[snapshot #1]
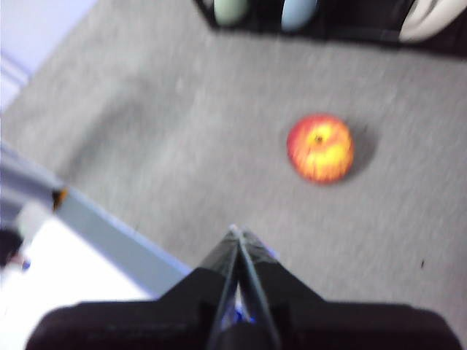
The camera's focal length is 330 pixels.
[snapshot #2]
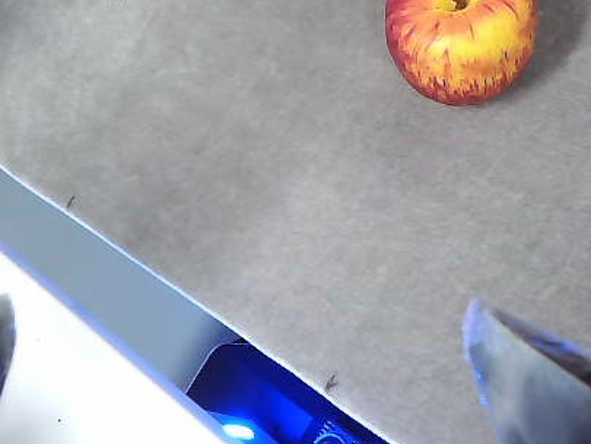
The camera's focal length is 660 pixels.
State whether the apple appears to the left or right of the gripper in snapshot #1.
right
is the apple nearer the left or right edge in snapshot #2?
right
